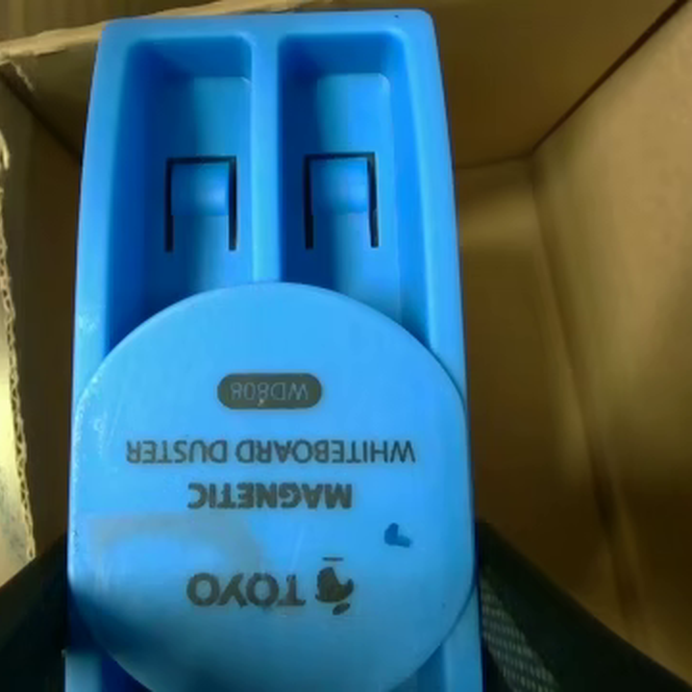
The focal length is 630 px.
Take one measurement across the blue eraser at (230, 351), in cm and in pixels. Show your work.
Physical size ≈ 5.1 cm
Edge pixels: (75, 351), (462, 351)
Size in pixels = 462 − 75 = 387 px
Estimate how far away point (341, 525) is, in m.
0.075
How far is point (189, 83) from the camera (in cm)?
9.8
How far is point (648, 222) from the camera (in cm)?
14.9
